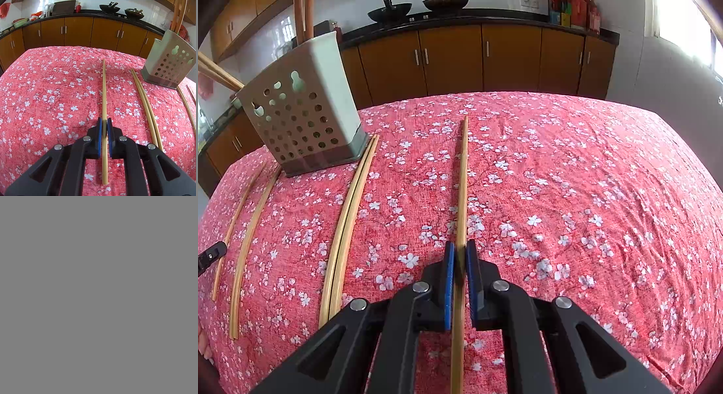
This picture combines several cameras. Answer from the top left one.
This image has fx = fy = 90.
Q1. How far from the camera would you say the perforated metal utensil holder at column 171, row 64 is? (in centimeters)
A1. 15.7 centimeters.

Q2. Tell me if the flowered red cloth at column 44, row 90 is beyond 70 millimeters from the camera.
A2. Yes.

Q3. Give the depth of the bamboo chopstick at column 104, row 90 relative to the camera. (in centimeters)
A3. 16.3 centimeters.

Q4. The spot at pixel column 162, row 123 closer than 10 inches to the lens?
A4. Yes.

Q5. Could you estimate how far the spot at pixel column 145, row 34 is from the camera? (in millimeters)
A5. 965 millimeters.

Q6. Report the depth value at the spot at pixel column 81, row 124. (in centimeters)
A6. 12.5 centimeters.

